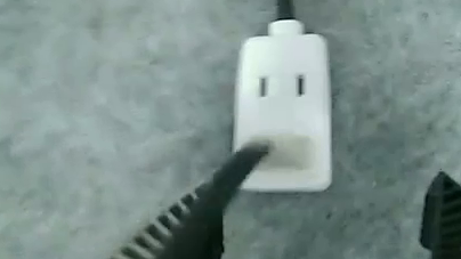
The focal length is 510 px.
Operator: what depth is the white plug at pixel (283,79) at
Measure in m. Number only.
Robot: 0.167
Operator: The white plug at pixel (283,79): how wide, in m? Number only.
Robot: 0.030
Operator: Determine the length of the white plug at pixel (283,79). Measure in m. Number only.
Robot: 0.058
